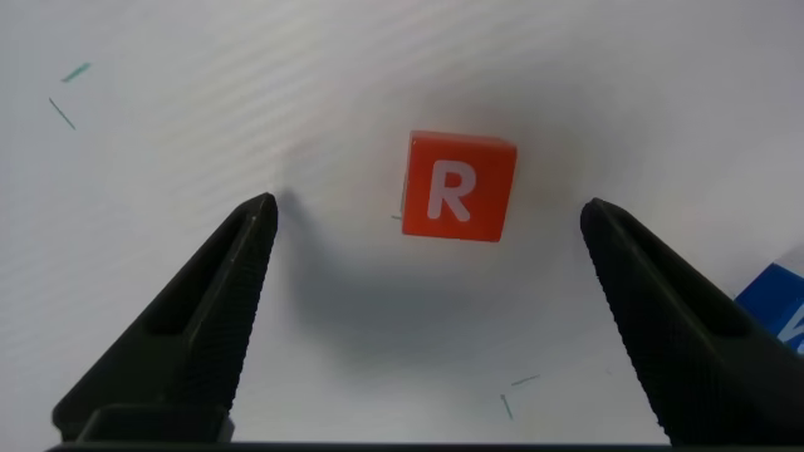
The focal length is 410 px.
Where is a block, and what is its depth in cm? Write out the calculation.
Position in the image: (461, 165)
Endpoints: (406, 181), (509, 191)
Span in pixels = sqrt((509 - 406)**2 + (191 - 181)**2) = 103 px
True span ~ 2.9 cm
Depth = focal length * true span / span in pixels = 410 * 2.9 / 103 = 11.5 cm
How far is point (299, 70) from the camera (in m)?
0.118
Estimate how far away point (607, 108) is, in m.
0.121
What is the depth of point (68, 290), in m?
0.144
